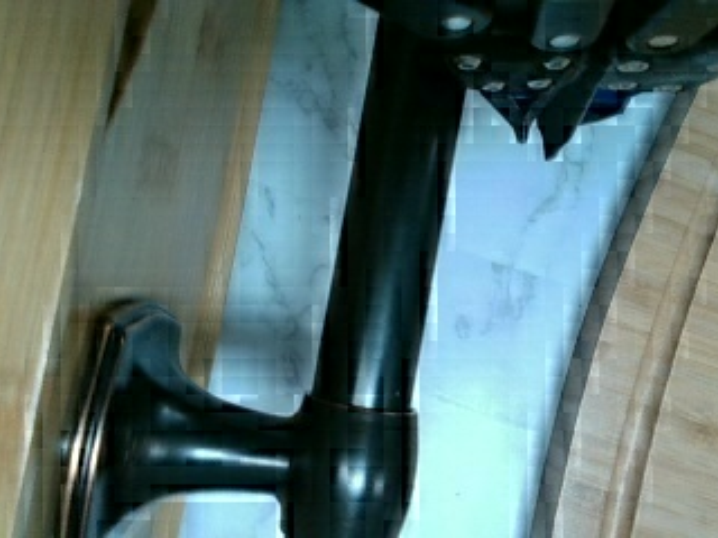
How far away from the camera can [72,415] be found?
0.373 ft

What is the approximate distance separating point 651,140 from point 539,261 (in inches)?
2.24

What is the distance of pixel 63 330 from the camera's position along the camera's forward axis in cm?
10.1

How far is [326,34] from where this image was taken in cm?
23.1

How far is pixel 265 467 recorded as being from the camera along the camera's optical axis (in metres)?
0.126

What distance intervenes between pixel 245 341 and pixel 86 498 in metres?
0.114

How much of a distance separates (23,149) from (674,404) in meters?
0.191

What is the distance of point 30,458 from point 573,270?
0.178 metres

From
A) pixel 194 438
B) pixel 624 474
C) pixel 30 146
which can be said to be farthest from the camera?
pixel 624 474

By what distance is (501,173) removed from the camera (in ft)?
0.757

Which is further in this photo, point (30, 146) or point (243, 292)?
point (243, 292)

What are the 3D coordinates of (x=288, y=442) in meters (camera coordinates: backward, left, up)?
(-0.127, 0.013, -0.031)

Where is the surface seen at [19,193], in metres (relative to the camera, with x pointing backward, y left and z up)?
(-0.096, 0.046, 0.010)

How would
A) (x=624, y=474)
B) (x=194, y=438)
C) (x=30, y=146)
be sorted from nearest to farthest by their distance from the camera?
(x=30, y=146) → (x=194, y=438) → (x=624, y=474)

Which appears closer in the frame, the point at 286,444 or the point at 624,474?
the point at 286,444

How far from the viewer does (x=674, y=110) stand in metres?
0.224

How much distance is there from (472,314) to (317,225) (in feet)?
0.195

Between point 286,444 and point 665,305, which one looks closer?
point 286,444

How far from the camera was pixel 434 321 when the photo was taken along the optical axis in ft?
0.754

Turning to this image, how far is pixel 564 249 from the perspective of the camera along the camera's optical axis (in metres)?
0.230

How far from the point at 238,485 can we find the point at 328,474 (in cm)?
1.7

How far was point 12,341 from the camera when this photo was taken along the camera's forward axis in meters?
0.096

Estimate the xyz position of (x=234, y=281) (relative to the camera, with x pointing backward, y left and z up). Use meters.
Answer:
(-0.228, 0.040, -0.004)
